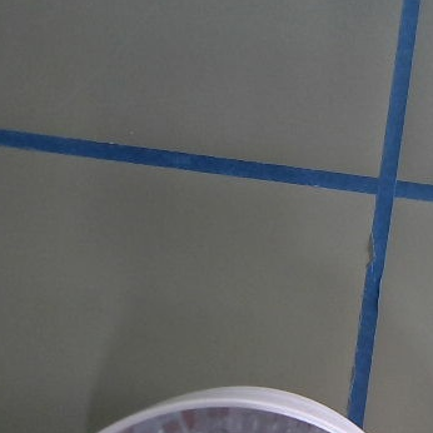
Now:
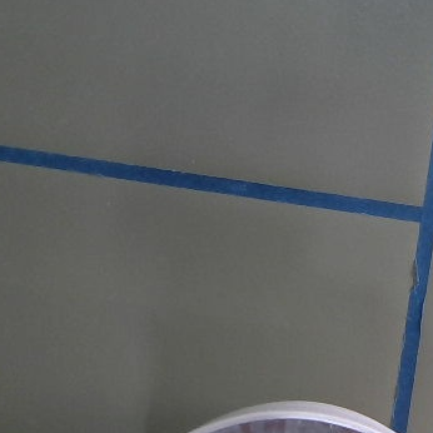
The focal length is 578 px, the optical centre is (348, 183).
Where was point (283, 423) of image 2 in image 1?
[226, 411]
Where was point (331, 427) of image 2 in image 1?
[276, 415]
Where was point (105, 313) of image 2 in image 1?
[42, 297]
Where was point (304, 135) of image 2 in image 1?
[251, 103]
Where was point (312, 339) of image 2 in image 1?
[263, 320]
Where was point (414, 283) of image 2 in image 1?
[371, 259]
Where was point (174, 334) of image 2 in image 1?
[116, 318]
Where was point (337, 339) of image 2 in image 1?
[289, 320]
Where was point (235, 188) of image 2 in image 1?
[178, 161]
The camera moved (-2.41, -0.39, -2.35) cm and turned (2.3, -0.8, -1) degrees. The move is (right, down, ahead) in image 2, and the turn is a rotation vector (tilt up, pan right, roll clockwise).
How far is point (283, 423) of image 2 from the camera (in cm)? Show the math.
Same point in image 1: (226, 411)
Lens distortion: small
Without the rotation = (226, 411) rotated by (-2.3, 0.8, 1) degrees = (228, 435)
Parallax in x = 228 − 283 = -55 px
Pixels from centre = 228 − 348 = -120 px
Depth = (focal length × move right − pixels from centre × move ahead) / parallax = (578 × (-2.41) − (-120) × (-2.35)) / (-55) = (-1392.98 − 282) / (-55) = -1674.98 / (-55) = 30.5 cm
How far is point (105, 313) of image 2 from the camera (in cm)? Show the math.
Same point in image 1: (42, 297)
Lens distortion: small
Without the rotation = (42, 297) rotated by (-2.3, 0.8, 1) degrees = (48, 315)
Parallax in x = 48 − 105 = -57 px
Pixels from centre = 48 − 348 = -300 px
Depth = (focal length × move right − pixels from centre × move ahead) / parallax = (578 × (-2.41) − (-300) × (-2.35)) / (-57) = (-1392.98 − 705) / (-57) = -2097.98 / (-57) = 36.8 cm
